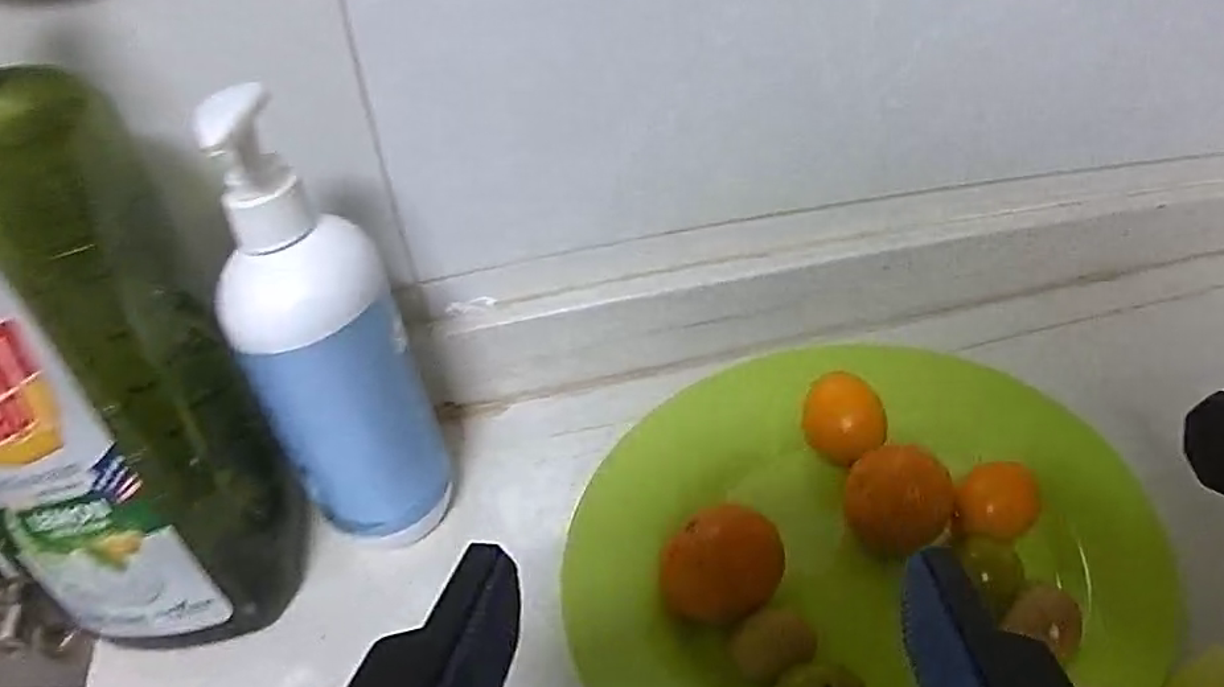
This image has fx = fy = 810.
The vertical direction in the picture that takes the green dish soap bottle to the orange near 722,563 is down.
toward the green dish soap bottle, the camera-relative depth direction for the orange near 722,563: closer
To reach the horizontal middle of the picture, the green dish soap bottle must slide right.
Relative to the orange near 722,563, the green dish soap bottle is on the left in the image.
